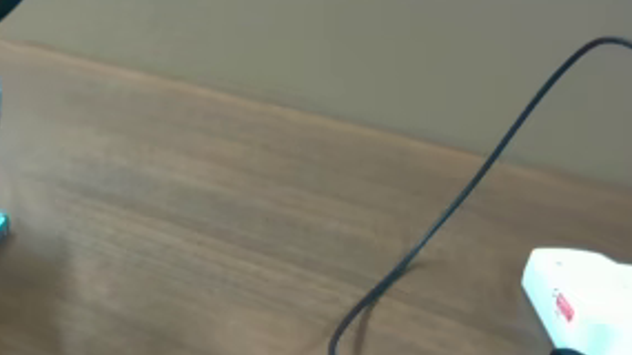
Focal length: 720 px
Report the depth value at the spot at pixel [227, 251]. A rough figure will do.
454mm
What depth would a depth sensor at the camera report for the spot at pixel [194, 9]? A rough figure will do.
657mm
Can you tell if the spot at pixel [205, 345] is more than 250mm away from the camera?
yep
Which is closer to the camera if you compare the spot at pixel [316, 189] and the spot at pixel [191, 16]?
the spot at pixel [316, 189]
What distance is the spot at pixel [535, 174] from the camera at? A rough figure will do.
612mm
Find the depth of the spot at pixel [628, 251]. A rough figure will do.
524mm
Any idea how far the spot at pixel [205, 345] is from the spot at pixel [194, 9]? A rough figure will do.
374mm
